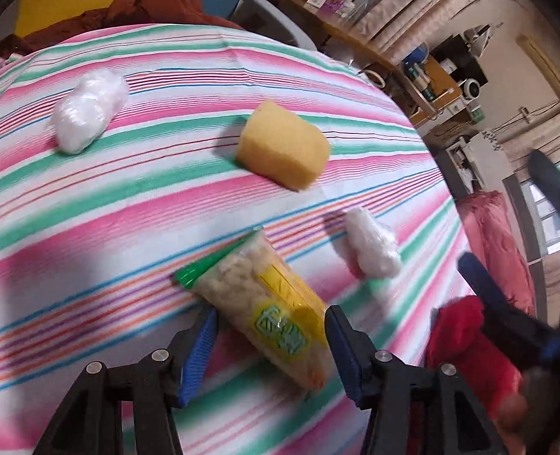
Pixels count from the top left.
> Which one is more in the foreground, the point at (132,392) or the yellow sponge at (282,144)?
the point at (132,392)
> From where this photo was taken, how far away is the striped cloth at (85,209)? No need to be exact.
roughly 10 cm
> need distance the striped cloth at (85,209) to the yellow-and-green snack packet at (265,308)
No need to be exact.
roughly 12 cm
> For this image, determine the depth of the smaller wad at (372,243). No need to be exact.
roughly 17 cm
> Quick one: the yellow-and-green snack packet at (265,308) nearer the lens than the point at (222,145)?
yep
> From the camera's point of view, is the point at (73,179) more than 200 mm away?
nope
